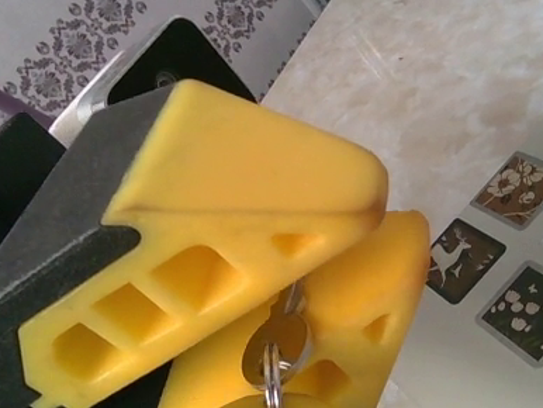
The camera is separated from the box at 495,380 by 236 millimeters.
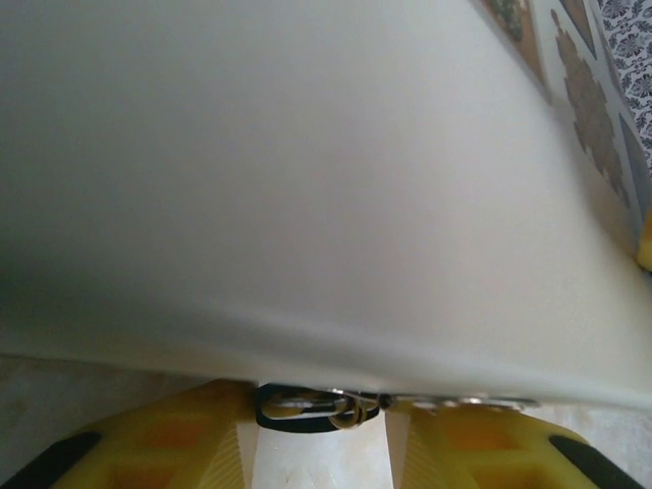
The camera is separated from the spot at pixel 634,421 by 343 millimeters.
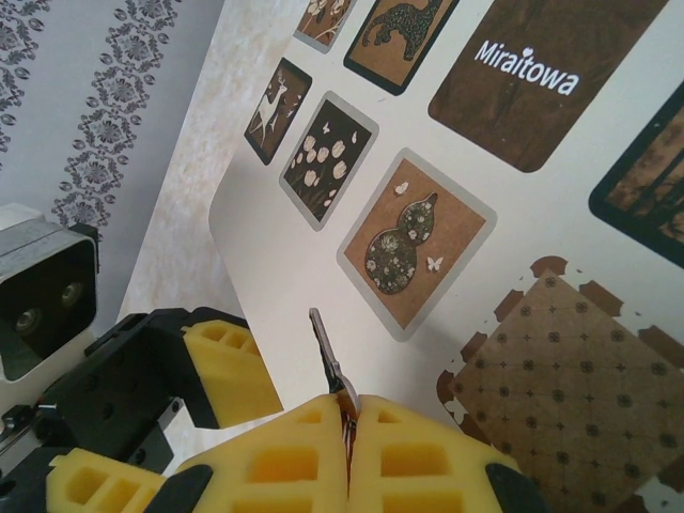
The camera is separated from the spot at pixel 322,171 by 143 millimeters.
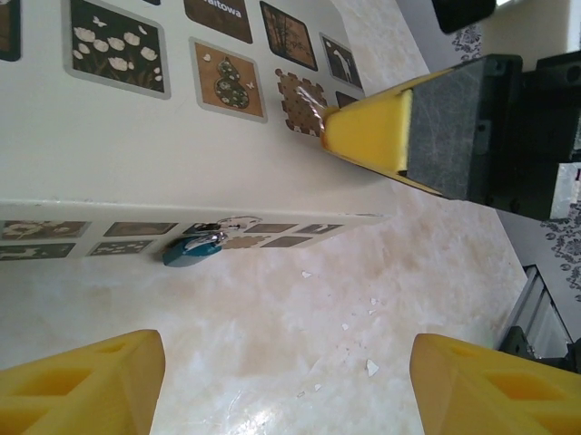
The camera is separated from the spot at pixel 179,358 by 198 millimeters.
